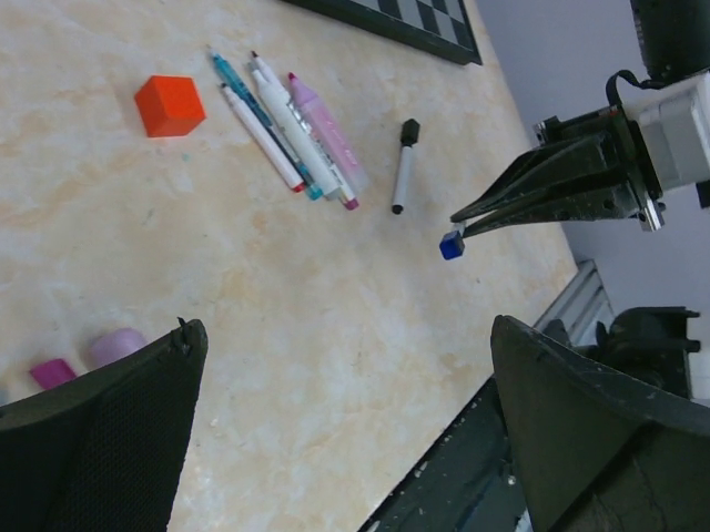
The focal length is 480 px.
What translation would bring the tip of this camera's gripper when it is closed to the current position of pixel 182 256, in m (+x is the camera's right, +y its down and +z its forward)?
(-0.096, -0.025, 0.118)

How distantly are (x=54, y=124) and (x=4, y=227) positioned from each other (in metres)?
0.06

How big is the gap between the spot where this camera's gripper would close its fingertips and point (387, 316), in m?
0.23

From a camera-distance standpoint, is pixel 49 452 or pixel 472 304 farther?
pixel 472 304

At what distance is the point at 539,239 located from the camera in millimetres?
635

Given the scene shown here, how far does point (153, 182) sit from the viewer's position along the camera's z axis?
0.27 m

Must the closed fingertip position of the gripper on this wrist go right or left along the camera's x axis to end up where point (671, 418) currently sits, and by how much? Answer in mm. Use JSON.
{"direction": "right", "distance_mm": 49}

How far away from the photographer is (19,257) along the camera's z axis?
211 mm

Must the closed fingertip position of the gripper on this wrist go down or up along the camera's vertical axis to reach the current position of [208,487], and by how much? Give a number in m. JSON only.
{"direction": "down", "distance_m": 0.096}

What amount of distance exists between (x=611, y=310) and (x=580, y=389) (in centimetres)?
76.3

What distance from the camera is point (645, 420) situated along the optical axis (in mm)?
73

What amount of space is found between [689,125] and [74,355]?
1.007ft

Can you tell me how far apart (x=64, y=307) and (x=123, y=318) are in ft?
0.09

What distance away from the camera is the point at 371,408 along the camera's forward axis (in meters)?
0.34

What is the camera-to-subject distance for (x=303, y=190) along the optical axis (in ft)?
1.14

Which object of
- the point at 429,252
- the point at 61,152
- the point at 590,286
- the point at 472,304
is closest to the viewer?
the point at 61,152

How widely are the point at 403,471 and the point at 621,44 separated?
2.055ft

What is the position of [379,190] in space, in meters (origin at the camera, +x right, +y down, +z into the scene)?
(0.021, -0.065, 0.413)

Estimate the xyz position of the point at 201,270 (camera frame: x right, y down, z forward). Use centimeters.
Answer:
(-8.8, 0.3, 27.4)

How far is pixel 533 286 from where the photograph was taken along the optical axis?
0.58m

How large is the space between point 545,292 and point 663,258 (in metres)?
0.24

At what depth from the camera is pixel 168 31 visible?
11.67 inches

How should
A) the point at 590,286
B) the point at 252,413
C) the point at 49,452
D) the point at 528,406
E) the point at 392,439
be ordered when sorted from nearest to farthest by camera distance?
the point at 49,452, the point at 528,406, the point at 252,413, the point at 392,439, the point at 590,286

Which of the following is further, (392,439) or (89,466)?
(392,439)

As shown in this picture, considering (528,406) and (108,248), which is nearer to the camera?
(528,406)

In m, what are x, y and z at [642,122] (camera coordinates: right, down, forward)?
(0.146, -0.073, 0.243)

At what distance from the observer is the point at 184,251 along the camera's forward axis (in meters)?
0.27
